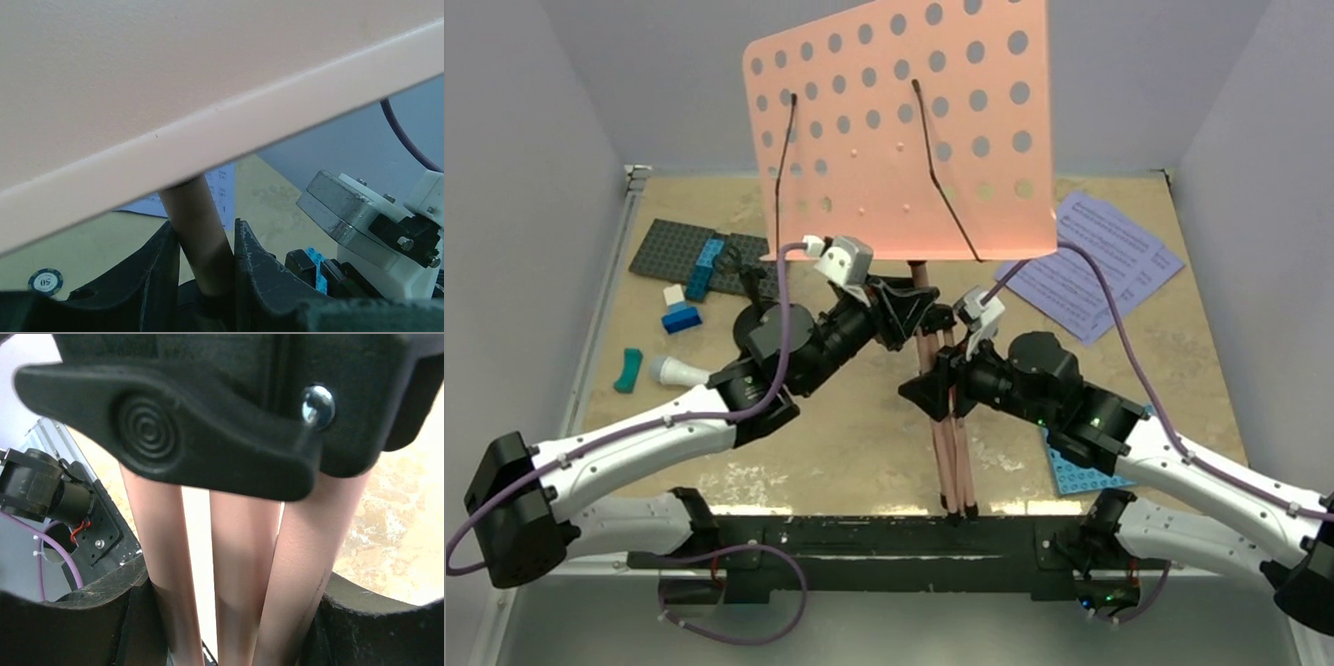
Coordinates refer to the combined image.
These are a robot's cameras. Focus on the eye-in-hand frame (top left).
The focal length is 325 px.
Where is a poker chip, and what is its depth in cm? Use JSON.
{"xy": [45, 280], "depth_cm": 41.3}
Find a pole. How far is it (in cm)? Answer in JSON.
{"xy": [200, 230], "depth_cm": 12.3}
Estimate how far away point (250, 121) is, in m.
0.092
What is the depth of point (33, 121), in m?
0.091
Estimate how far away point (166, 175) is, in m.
0.087
